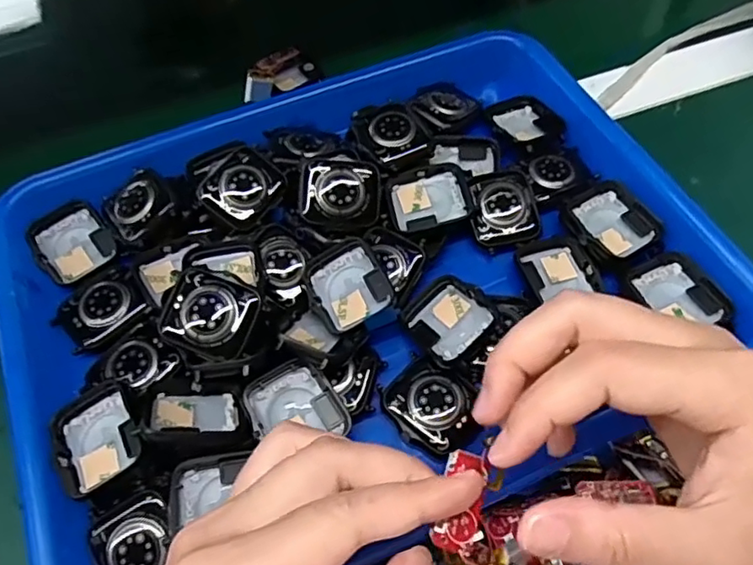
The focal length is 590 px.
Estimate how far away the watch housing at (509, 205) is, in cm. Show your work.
Opposite edges: (495, 173), (510, 244)
Actual span ≈ 3.8 cm
Span in the image = √((510 − 495)² + (244 − 173)²) = 73 px
Depth = focal length × actual span / span in the image = 590 × 3.8 / 73 = 30.7 cm
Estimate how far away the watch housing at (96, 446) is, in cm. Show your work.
Opposite edges: (56, 463), (137, 423)
Actual span ≈ 3.8 cm
Span in the image = √((137 − 56)² + (463 − 423)²) = 90 px
Depth = focal length × actual span / span in the image = 590 × 3.8 / 90 = 24.9 cm
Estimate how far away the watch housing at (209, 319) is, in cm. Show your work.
Opposite edges: (167, 295), (252, 332)
Actual span ≈ 4.0 cm
Span in the image = √((252 − 167)² + (332 − 295)²) = 93 px
Depth = focal length × actual span / span in the image = 590 × 4.0 / 93 = 25.4 cm
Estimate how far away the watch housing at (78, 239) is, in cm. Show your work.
Opposite edges: (41, 266), (105, 226)
Actual span ≈ 4.0 cm
Span in the image = √((105 − 41)² + (266 − 226)²) = 75 px
Depth = focal length × actual span / span in the image = 590 × 4.0 / 75 = 31.5 cm
